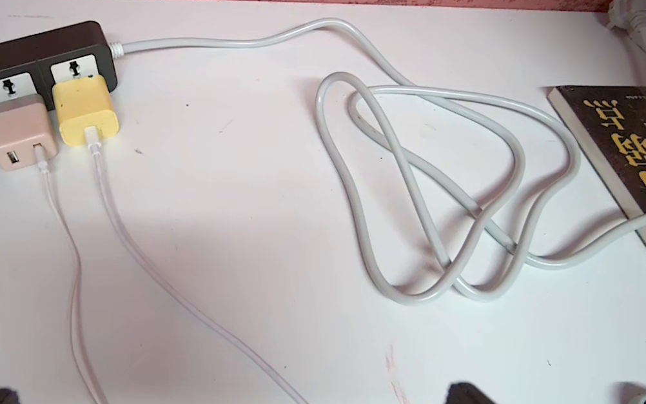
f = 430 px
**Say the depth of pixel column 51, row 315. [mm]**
239 mm.

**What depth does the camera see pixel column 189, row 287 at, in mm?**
269 mm.

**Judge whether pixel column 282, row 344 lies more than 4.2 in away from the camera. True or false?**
True.

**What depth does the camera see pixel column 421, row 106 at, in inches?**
15.9 in.

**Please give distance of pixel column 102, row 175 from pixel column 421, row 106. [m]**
0.276 m.

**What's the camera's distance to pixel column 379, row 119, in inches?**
12.6 in.

